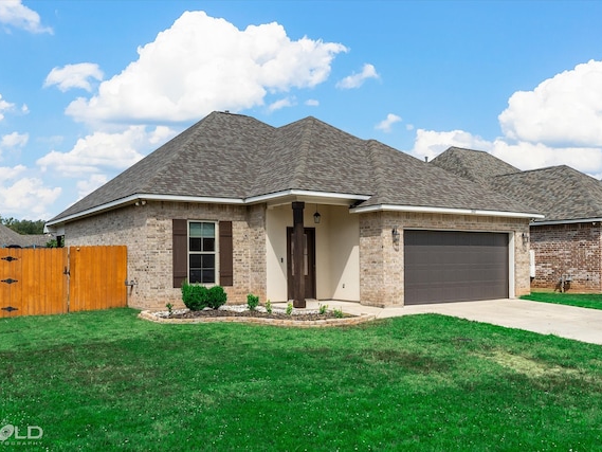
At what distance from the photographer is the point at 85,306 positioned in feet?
52.0

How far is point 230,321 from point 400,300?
5202 mm

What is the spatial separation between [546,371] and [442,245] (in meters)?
8.77

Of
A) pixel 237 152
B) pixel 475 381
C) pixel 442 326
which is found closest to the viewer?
pixel 475 381

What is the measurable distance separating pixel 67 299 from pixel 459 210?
36.7ft

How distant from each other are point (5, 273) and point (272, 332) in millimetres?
7937

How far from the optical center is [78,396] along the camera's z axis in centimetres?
691

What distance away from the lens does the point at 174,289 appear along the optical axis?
15.7m

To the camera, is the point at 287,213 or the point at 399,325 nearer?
the point at 399,325

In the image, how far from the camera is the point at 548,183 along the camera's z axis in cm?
2492

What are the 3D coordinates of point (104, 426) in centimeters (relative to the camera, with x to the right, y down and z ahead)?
(-197, 200, 582)

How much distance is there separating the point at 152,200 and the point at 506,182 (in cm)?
1776

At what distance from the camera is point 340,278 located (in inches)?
688

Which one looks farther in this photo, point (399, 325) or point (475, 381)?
point (399, 325)

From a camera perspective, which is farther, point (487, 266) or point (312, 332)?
point (487, 266)

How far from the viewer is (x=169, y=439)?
544cm

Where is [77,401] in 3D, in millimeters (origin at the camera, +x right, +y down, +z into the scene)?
(-2562, 2016, 6677)

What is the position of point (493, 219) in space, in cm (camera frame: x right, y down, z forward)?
(605, -20, 1811)

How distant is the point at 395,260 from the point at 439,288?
203cm

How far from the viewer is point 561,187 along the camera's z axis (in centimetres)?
2409

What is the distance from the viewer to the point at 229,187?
16718mm

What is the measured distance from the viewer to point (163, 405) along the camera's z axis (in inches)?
254

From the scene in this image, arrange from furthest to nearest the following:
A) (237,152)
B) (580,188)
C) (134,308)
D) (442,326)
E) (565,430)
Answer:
(580,188) → (237,152) → (134,308) → (442,326) → (565,430)
